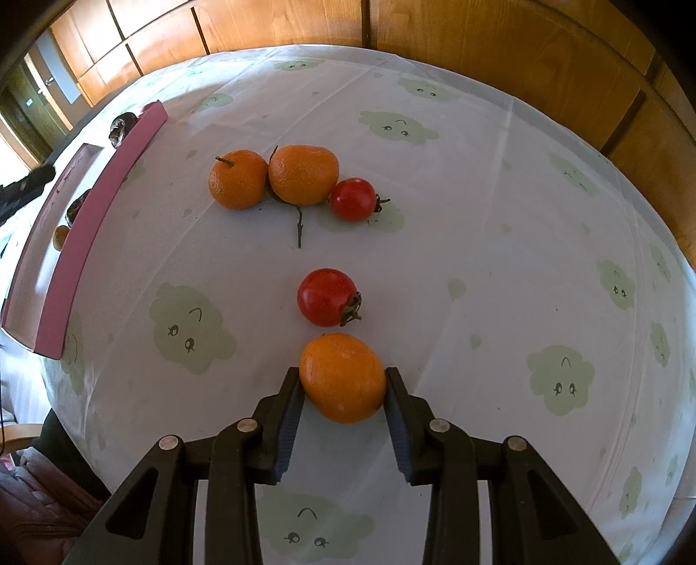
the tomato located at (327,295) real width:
1 inch.
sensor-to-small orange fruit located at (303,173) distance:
5 inches.
